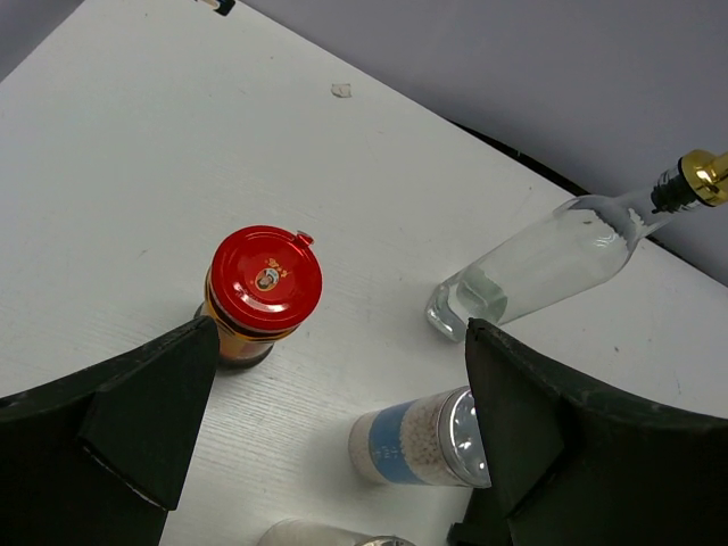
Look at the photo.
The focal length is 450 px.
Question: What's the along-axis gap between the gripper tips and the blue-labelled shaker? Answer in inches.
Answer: about 0.6 inches

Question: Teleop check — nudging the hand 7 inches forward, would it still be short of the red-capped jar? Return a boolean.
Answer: false

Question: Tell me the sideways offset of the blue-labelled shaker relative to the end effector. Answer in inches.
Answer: right: 1.6 inches

